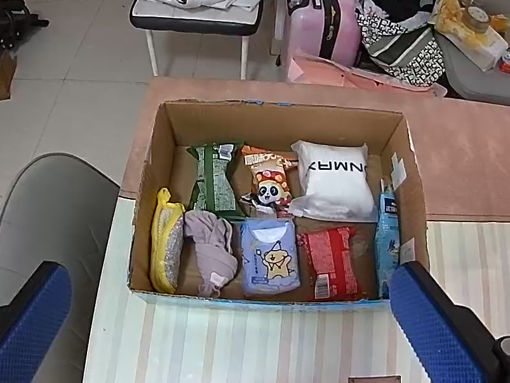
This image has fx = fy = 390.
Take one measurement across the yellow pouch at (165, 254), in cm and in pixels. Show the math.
Real size ≈ 13.2 cm
Opposite edges: (163, 293), (169, 191)
Size in pixels = sqrt((169 - 163)^2 + (293 - 191)^2) = 102 px
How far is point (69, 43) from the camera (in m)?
1.763
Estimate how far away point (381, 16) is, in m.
1.189
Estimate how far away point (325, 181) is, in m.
0.496
